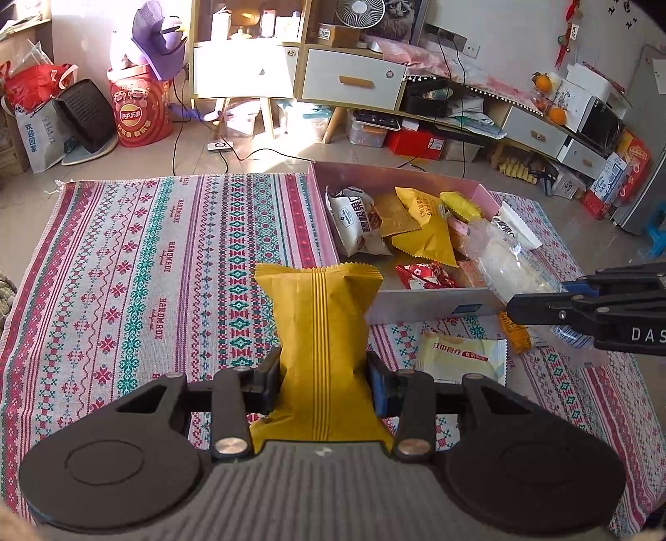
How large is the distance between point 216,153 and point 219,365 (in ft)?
3.26

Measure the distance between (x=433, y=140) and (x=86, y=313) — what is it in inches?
52.69

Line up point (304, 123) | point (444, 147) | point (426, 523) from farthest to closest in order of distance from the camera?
point (444, 147)
point (304, 123)
point (426, 523)

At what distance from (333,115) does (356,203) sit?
999 mm

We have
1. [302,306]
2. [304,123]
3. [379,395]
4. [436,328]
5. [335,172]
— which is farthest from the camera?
[304,123]

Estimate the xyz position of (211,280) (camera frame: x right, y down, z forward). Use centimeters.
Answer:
(-10.2, -0.4, 26.9)

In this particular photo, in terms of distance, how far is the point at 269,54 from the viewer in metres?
0.83

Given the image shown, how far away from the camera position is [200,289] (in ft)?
0.85

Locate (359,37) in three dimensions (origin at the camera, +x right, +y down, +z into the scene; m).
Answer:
(0.146, -1.001, 0.951)

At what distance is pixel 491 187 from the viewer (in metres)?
1.23

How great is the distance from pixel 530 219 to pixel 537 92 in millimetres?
1388

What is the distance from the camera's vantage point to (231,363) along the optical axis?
0.737ft

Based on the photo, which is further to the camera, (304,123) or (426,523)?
(304,123)

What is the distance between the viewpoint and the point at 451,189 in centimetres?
39.9

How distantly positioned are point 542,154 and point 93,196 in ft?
5.99

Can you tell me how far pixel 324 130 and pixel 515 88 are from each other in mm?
961

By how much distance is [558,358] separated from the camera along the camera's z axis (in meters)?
0.27

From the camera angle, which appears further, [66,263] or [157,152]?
[157,152]

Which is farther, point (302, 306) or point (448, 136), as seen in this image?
point (448, 136)

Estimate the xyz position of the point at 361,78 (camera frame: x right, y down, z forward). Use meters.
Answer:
(0.135, -0.747, 0.937)

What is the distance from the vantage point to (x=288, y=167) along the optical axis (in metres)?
1.02

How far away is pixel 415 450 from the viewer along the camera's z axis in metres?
0.06

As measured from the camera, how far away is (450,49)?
0.98m
